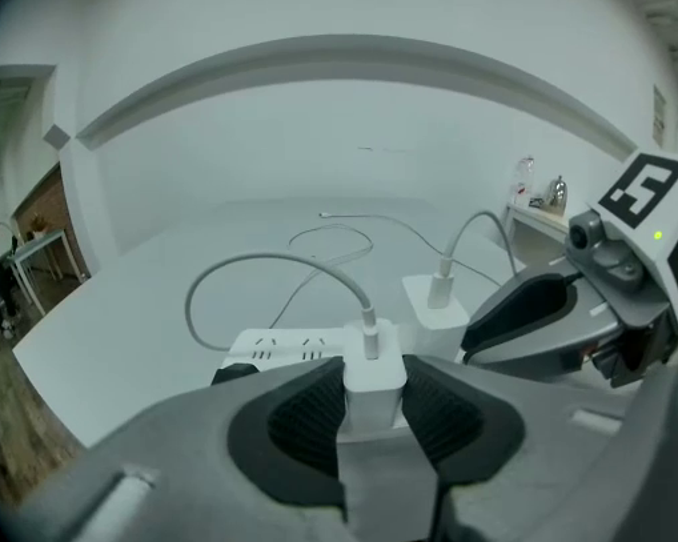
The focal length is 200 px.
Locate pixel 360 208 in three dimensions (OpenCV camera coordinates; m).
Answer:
(0.074, -0.228, 0.705)

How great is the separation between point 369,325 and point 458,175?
113.3cm

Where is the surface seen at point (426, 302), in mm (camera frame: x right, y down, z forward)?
(50, 19, 107)

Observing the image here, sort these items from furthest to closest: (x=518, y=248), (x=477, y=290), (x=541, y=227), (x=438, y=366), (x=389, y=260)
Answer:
(x=518, y=248) → (x=541, y=227) → (x=389, y=260) → (x=477, y=290) → (x=438, y=366)

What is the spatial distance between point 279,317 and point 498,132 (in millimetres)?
1307

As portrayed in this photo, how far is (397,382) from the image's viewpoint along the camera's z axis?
0.091 m

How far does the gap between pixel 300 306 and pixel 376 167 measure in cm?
91.1

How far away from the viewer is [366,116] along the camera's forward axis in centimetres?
82.0

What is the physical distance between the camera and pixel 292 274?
1.095 ft

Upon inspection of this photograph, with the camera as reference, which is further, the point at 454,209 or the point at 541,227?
the point at 454,209

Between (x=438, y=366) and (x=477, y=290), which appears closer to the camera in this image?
(x=438, y=366)

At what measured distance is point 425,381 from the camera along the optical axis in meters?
0.076

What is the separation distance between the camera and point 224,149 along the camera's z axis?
96.3 cm

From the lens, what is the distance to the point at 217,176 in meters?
1.036

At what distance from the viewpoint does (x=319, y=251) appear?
16.15 inches

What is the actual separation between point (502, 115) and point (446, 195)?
1.868 ft

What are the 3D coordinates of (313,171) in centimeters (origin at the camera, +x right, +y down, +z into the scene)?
(-14.1, -51.2, 97.8)

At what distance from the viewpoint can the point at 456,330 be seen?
0.294 ft

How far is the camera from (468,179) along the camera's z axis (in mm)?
885

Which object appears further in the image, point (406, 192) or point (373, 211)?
point (406, 192)

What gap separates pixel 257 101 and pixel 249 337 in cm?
118.4

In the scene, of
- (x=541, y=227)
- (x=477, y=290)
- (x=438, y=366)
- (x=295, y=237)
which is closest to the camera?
(x=438, y=366)

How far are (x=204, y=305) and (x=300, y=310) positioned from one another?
0.480 ft
